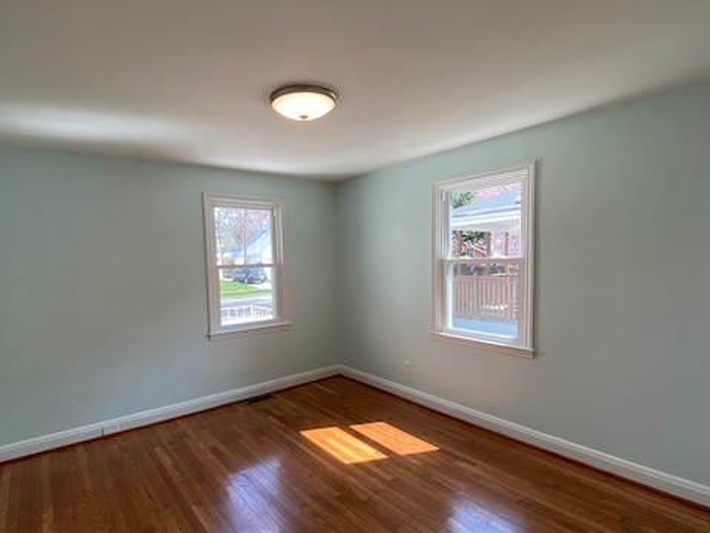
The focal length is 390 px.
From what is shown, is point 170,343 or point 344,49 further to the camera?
point 170,343

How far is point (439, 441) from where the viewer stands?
10.2 ft

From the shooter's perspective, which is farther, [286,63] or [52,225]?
[52,225]

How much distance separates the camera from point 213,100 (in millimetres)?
2210

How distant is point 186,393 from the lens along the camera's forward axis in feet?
11.7

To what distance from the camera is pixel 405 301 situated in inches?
158

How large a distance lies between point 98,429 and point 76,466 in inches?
18.2

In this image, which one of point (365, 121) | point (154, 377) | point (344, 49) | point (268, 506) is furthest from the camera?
point (154, 377)

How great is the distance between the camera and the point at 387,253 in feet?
13.7

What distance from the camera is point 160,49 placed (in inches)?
65.6

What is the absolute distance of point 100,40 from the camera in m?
1.57

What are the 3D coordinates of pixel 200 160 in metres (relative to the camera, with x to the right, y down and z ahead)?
(-1.42, -0.96, 3.47)

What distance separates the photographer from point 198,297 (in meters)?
3.65

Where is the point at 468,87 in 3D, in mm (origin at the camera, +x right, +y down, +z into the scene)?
(604, -974, 2259)

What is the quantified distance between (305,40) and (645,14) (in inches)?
52.4

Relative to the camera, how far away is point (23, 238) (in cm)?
274

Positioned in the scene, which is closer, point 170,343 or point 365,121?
point 365,121

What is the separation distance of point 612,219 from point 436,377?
1.93 metres

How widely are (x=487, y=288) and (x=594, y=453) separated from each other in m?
1.38

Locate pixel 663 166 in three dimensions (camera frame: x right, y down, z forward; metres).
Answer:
(1.79, -0.58, 2.51)

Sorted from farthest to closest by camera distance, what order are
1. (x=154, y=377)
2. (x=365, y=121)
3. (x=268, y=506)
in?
1. (x=154, y=377)
2. (x=365, y=121)
3. (x=268, y=506)

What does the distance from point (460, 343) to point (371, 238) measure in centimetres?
149

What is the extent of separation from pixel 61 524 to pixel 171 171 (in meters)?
2.78
